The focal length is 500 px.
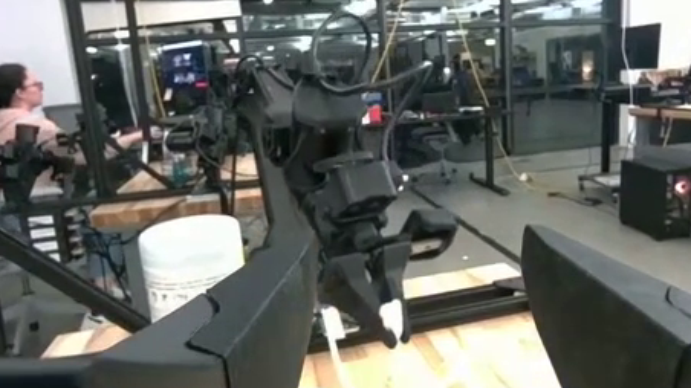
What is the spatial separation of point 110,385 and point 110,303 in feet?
2.158

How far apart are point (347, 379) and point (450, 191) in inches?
174.92

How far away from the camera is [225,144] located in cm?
183.5

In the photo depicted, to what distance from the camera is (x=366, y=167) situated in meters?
0.406

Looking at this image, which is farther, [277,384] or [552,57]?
[552,57]

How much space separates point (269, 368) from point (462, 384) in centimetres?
57.4

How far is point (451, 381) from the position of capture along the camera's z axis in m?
0.601

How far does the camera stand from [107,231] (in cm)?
164.3

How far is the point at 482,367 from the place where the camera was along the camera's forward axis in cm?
62.2

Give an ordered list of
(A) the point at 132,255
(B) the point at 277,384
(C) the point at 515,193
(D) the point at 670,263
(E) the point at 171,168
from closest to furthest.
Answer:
(B) the point at 277,384
(A) the point at 132,255
(E) the point at 171,168
(D) the point at 670,263
(C) the point at 515,193

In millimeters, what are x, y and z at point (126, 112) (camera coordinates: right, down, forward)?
(-1561, -590, 3640)

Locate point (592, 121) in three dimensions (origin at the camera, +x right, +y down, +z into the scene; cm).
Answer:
(281.3, -82.6, 541.7)

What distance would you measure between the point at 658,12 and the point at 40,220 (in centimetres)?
533.3

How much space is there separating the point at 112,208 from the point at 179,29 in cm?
370.4

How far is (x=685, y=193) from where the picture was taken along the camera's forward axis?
310.8 centimetres

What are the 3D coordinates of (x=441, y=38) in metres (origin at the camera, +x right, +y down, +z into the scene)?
(0.998, -1.618, 5.039)

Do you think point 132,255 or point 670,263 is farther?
point 670,263

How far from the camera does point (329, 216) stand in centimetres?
41.8

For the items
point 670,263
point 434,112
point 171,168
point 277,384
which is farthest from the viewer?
point 434,112

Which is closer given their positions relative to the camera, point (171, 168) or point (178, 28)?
point (171, 168)

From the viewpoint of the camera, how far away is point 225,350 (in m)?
0.061

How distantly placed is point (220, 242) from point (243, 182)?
4.201 feet

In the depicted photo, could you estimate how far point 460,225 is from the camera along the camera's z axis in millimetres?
3925
